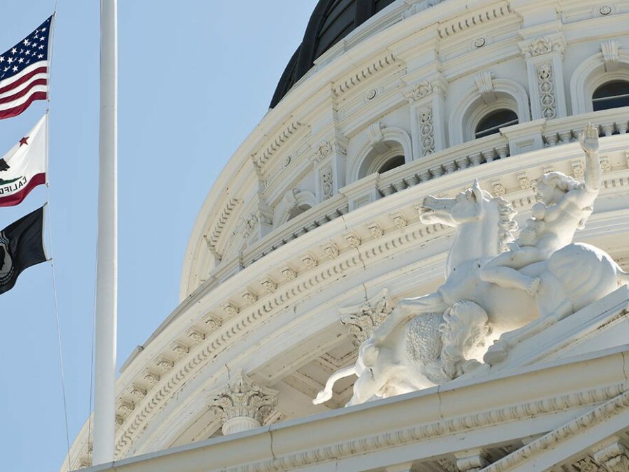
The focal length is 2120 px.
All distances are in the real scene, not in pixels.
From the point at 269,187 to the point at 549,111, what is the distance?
7593 millimetres

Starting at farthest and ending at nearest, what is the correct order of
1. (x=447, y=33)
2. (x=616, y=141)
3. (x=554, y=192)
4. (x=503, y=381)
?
1. (x=447, y=33)
2. (x=616, y=141)
3. (x=554, y=192)
4. (x=503, y=381)

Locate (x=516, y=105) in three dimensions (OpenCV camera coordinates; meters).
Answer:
(3.97, -2.57, 41.64)

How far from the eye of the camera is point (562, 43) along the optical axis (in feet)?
137

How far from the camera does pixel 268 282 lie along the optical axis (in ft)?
127

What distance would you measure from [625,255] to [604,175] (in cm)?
143

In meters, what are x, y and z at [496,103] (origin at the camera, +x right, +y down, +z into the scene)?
(3.64, -2.64, 42.40)

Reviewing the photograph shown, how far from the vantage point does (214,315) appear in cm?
3965

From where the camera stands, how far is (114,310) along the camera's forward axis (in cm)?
2221

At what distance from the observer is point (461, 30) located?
142ft

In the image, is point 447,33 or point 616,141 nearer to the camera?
point 616,141

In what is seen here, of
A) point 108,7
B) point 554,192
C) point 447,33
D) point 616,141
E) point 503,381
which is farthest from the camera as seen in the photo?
point 447,33

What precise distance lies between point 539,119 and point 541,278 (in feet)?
75.0

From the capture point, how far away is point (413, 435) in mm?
14852

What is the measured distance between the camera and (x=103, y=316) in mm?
22105

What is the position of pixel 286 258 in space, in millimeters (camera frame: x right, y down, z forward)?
(-499, 404, 38383)

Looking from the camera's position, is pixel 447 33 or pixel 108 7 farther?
pixel 447 33

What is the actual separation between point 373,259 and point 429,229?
1324 mm

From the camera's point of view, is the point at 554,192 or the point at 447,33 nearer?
the point at 554,192

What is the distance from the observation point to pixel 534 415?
1451 centimetres

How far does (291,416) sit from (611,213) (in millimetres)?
7497

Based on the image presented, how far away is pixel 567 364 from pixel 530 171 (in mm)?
21443

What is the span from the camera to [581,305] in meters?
16.0
